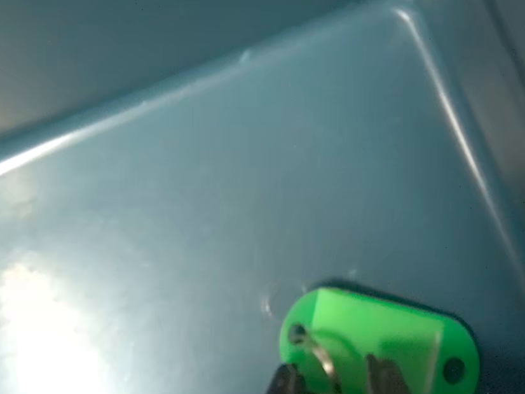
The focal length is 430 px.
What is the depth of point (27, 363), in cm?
10.1
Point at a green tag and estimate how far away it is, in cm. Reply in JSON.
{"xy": [354, 326], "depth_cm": 10.1}
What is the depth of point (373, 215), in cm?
11.4
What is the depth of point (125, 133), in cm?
11.1
